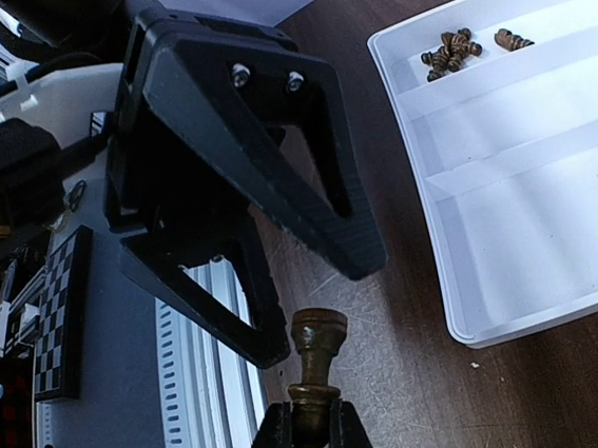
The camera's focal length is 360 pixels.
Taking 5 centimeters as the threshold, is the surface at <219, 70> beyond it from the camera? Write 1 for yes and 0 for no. 1
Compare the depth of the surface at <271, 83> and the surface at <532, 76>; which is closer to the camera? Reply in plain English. the surface at <271, 83>
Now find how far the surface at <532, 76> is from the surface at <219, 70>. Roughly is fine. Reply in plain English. Best guess: 26 centimeters.
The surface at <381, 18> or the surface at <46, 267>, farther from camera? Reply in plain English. It's the surface at <46, 267>.
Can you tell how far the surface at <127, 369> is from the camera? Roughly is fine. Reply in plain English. The camera is 35 centimeters from the surface at <127, 369>.
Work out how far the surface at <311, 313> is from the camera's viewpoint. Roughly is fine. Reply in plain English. 10 centimeters.
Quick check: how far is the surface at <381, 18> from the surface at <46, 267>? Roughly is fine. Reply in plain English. My estimate is 70 centimeters.
